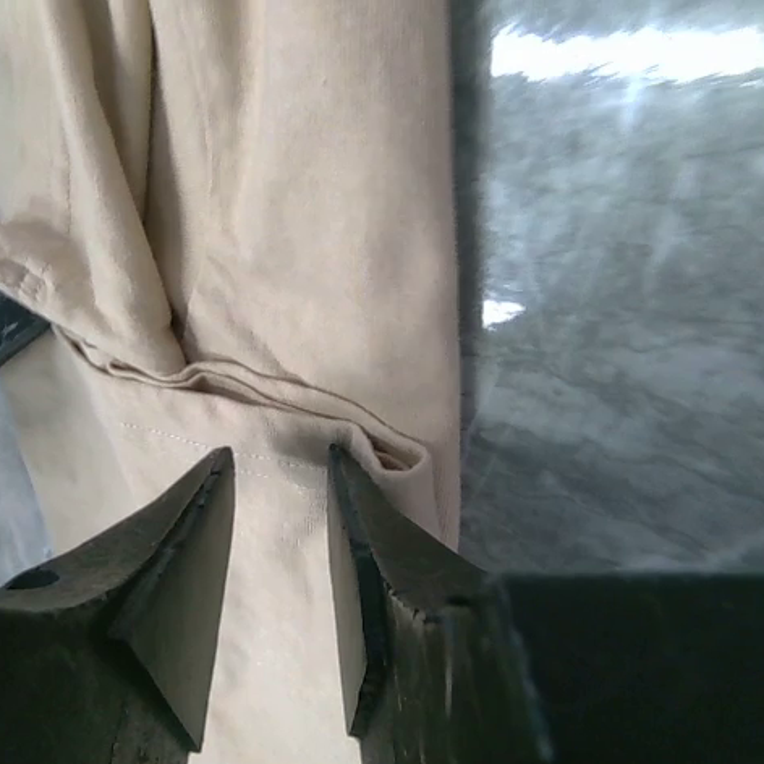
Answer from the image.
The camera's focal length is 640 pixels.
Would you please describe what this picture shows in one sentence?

Two dark gripper fingers are positioned over a folded beige garment with visible stitching, lying on a shiny grey marbled surface.

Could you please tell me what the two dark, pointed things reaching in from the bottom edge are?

Gripper fingers

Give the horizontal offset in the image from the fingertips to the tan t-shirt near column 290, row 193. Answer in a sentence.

I'd say 3 millimeters right.

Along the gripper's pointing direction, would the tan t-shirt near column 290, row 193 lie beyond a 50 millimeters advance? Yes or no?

no

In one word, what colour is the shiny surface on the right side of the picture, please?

Grey

